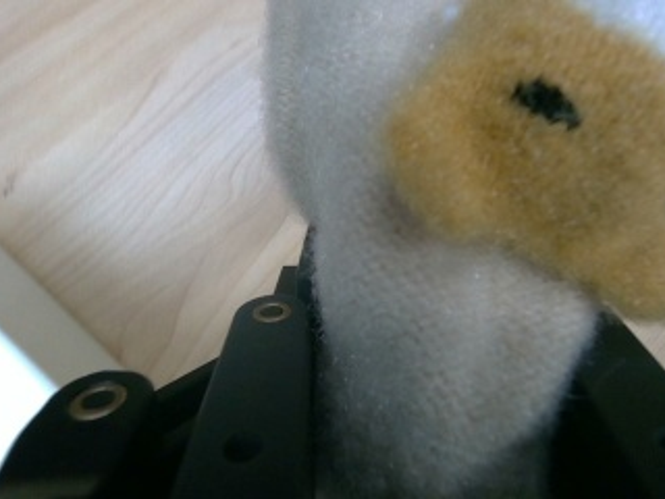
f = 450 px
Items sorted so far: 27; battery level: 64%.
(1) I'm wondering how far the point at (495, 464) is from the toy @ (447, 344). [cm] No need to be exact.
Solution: 2 cm
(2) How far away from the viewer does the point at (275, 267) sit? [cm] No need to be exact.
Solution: It's 25 cm away.
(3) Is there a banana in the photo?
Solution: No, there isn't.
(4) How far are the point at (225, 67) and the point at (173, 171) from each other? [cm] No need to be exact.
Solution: Around 7 cm, point to point.
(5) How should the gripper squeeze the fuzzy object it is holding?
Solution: Gently but securely
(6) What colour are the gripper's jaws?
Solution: The gripper's jaws are black.
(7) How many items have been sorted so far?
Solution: 27 items
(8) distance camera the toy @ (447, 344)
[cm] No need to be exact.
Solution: 6 cm, roughly.
